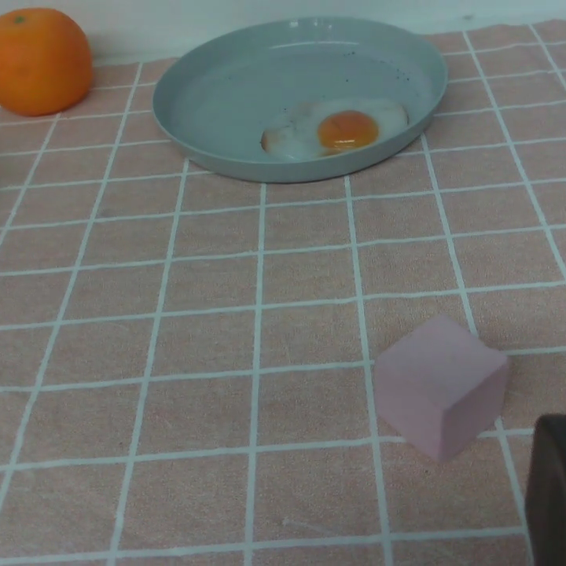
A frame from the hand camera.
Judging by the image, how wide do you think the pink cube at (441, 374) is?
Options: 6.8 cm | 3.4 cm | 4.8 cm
4.8 cm
